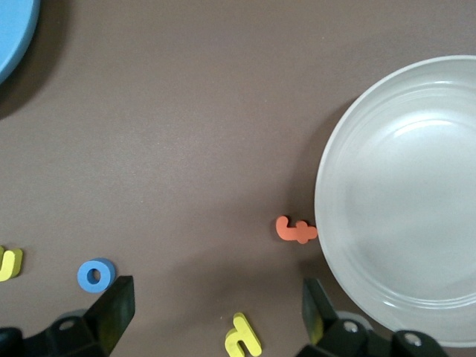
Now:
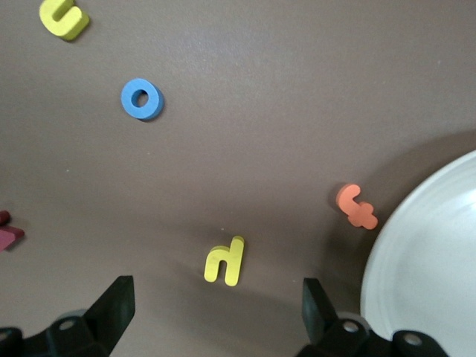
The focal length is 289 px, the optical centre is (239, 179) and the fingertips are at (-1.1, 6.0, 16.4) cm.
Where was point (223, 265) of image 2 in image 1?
[242, 344]
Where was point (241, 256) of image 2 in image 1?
[249, 328]
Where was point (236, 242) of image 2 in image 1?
[237, 320]
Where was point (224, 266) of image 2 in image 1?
[243, 344]
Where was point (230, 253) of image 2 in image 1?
[238, 331]
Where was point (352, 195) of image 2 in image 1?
[285, 225]
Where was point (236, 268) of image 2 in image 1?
[252, 340]
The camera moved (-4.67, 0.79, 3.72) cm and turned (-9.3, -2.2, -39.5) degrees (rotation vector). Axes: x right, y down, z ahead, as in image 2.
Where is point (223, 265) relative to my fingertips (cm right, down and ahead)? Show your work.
Match in image 1: (242, 344)
Lens distortion: small
With the camera's turn undone = (242, 344) rotated by (9.3, 2.2, 39.5) degrees = (169, 260)
Shift in x = 169 - 223 = -54 px
Pixels from centre = 169 - 239 = -70 px
Depth = (focal length × move right - pixels from centre × move ahead) / shift = (289 × (-4.67) - (-70) × 3.72) / (-54) = (-1349.63 - (-260.4)) / (-54) = -1089.23 / (-54) = 20.2 cm
Right of the camera = (x - centre x) × depth / focal length = (223 - 239) × 20.2 / 289 = -1.1 cm
Down from the camera = (y - centre y) × depth / focal length = (265 - 179) × 20.2 / 289 = 6.0 cm
From the fingertips = (right, down, depth) - fingertips = (-1.1, 6.0, 20.2) - (-1.1, 6.0, 16.4) = (0.0, 0.0, 3.8) cm
Is that point where the fingertips would close? no
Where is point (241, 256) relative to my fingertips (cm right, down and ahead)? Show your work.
Match in image 1: (249, 328)
Lens distortion: small
With the camera's turn undone = (249, 328) rotated by (9.3, 2.2, 39.5) degrees = (183, 254)
Shift in x = 183 - 241 = -58 px
Pixels from centre = 183 - 239 = -56 px
Depth = (focal length × move right - pixels from centre × move ahead) / shift = (289 × (-4.67) - (-56) × 3.72) / (-58) = (-1349.63 - (-208.32)) / (-58) = -1141.31 / (-58) = 19.7 cm
Right of the camera = (x - centre x) × depth / focal length = (241 - 239) × 19.7 / 289 = 0.1 cm
Down from the camera = (y - centre y) × depth / focal length = (256 - 179) × 19.7 / 289 = 5.2 cm
From the fingertips = (right, down, depth) - fingertips = (0.1, 5.2, 19.7) - (-1.1, 6.0, 16.4) = (1.2, -0.8, 3.3) cm
Is that point where the fingertips would close? no
